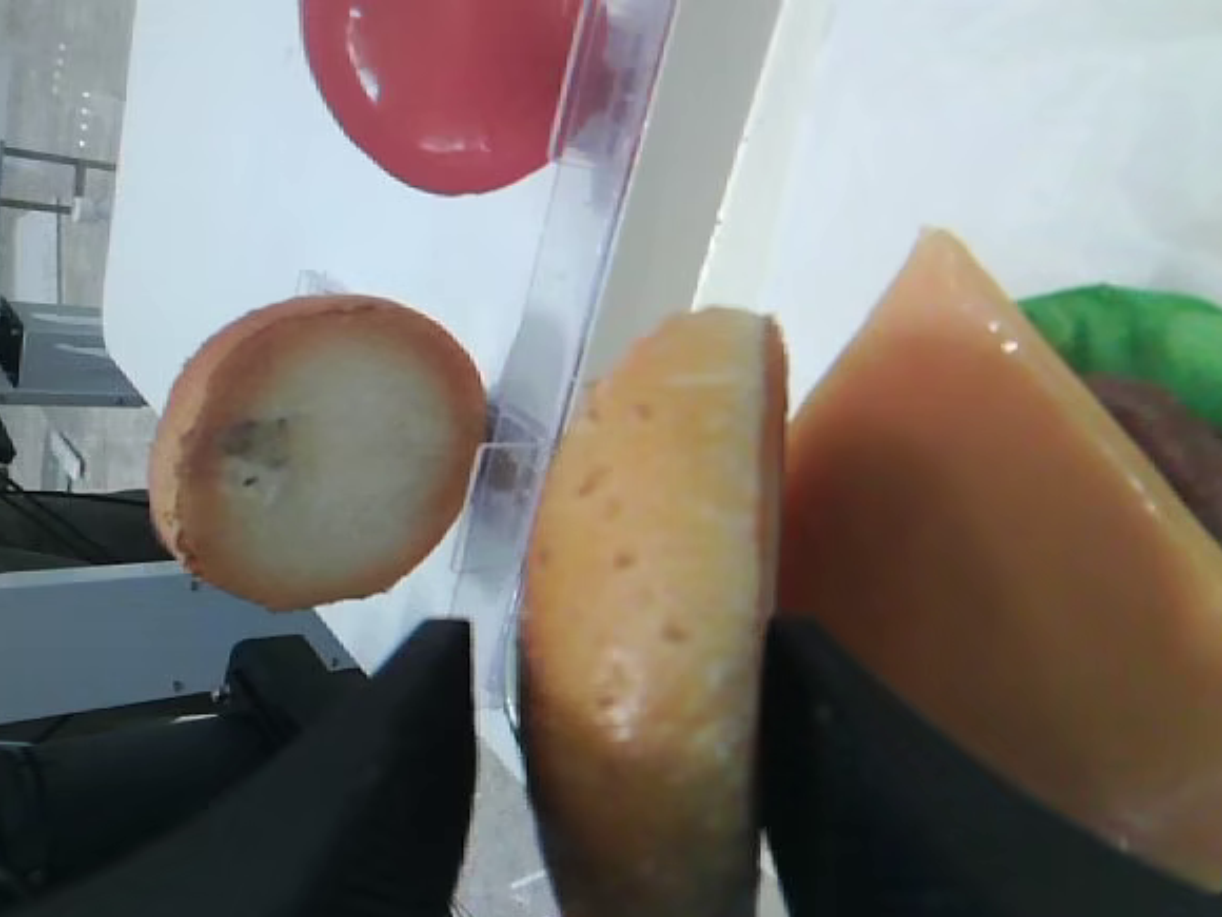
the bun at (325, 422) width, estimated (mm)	90
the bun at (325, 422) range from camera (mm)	277
